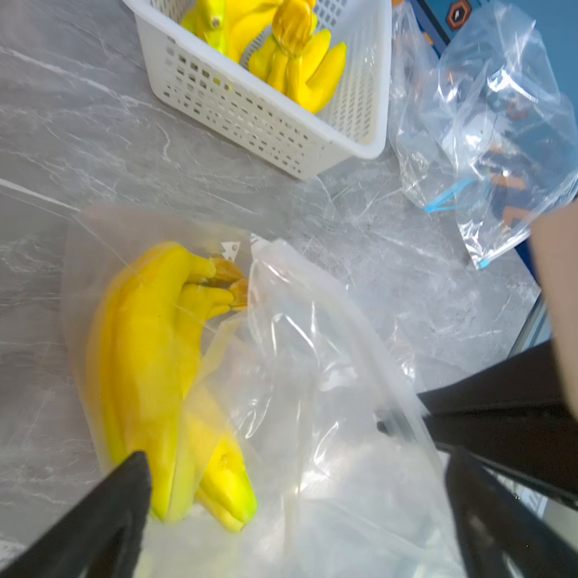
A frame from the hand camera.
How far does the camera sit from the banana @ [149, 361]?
About 18.2 cm.
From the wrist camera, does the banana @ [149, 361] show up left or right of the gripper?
Left.
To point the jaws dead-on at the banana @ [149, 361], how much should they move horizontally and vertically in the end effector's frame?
Left 8.5 cm, then down 3.1 cm.
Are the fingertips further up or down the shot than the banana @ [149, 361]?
Down.
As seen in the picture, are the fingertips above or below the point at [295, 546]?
Above.
